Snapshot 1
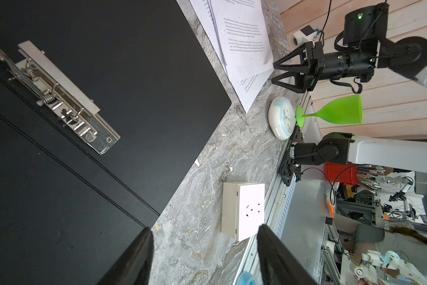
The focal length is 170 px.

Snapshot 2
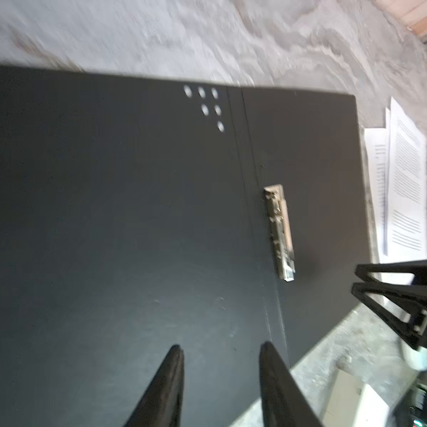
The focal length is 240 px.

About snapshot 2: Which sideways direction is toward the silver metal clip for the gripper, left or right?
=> Right.
